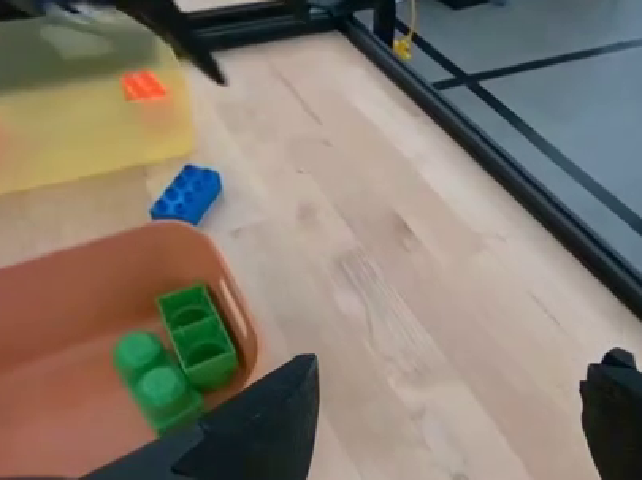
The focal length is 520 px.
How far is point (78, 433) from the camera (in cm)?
30.7
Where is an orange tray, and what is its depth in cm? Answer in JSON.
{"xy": [11, 404], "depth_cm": 31.5}
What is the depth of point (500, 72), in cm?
240.1
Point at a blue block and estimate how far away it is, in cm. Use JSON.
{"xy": [189, 197], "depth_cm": 42.5}
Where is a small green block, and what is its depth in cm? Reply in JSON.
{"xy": [170, 403], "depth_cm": 29.0}
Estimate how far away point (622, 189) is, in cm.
190.4
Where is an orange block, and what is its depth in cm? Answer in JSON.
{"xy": [149, 84], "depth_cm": 52.0}
